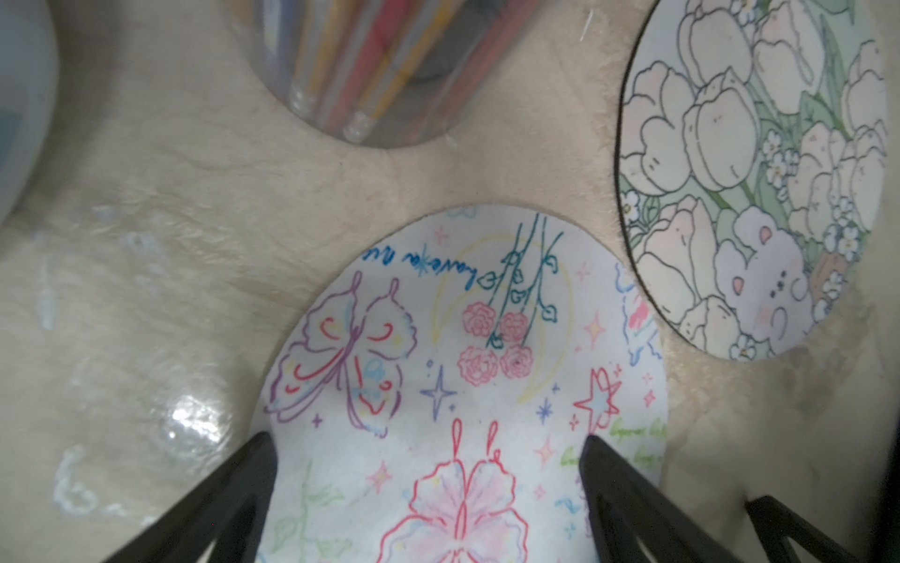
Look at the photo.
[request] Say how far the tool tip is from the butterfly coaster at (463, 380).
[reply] 24 millimetres
